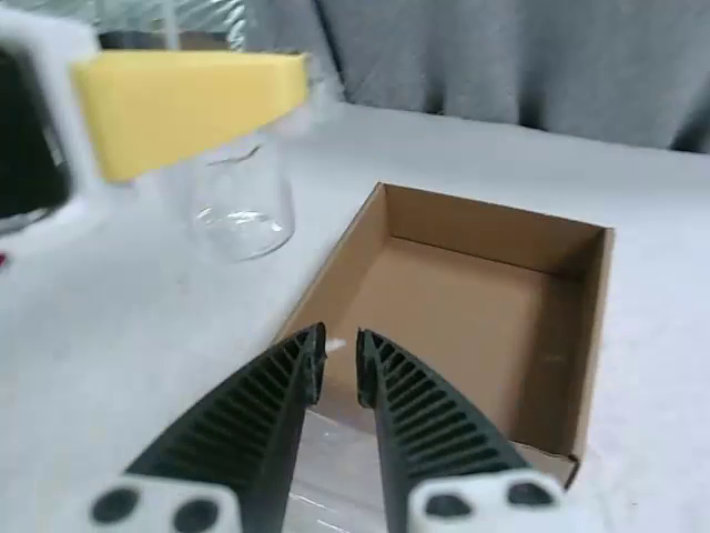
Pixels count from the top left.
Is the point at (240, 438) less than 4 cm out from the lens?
no
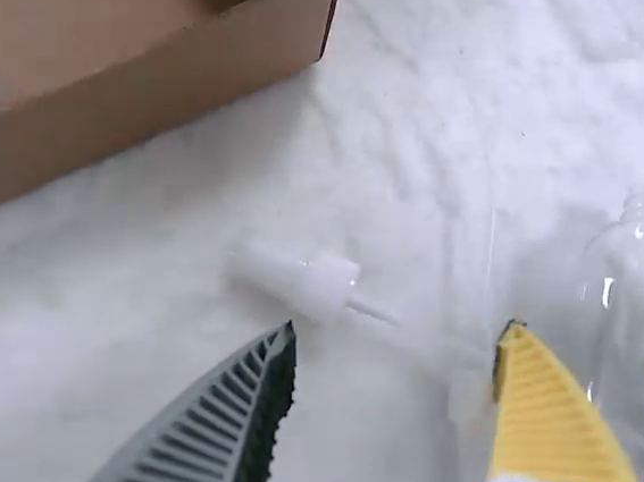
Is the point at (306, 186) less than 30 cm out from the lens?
yes
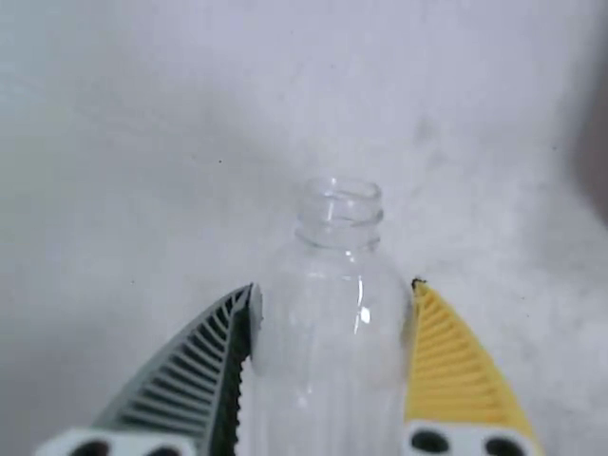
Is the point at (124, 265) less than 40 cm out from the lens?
yes
